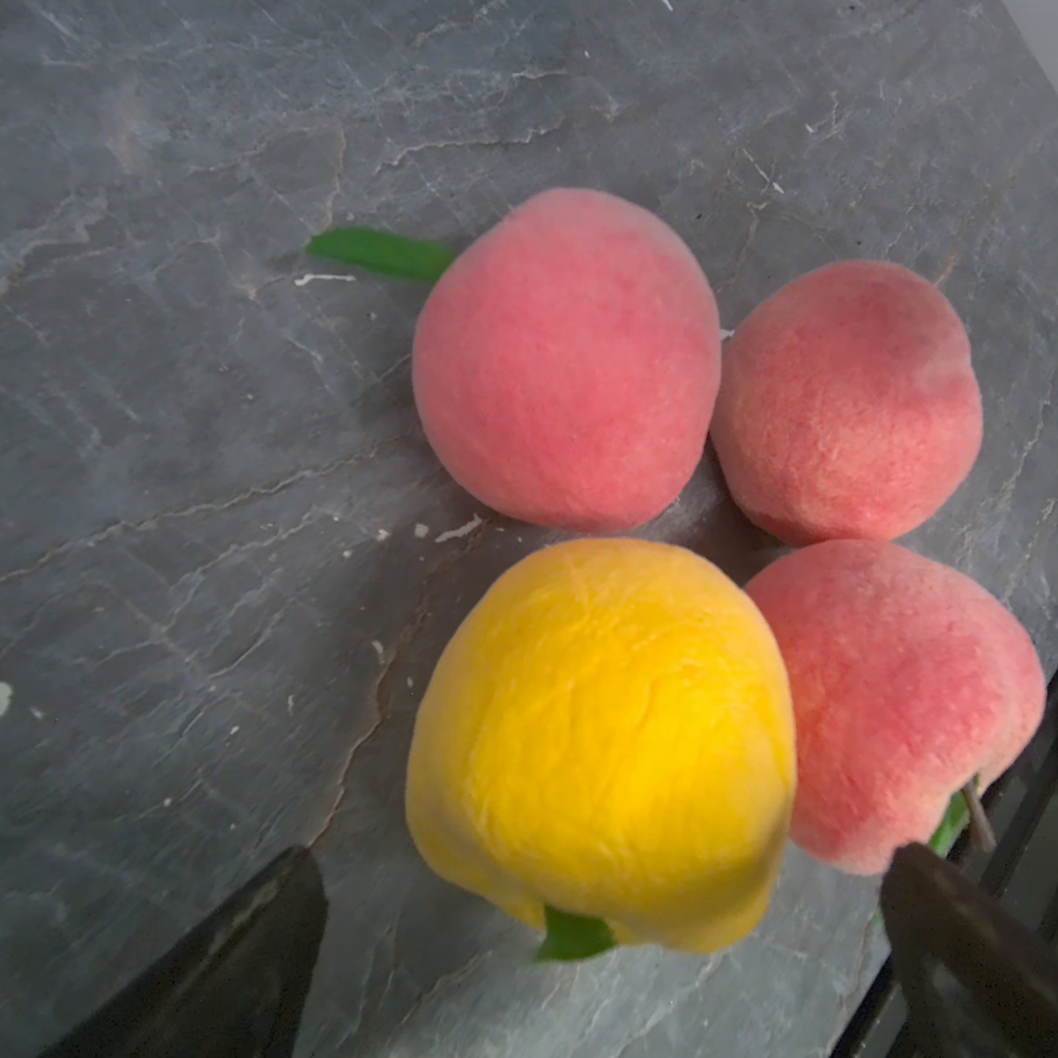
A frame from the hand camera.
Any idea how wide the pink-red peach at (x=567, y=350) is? approx. 6.6 cm
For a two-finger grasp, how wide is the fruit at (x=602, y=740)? approx. 6.4 cm
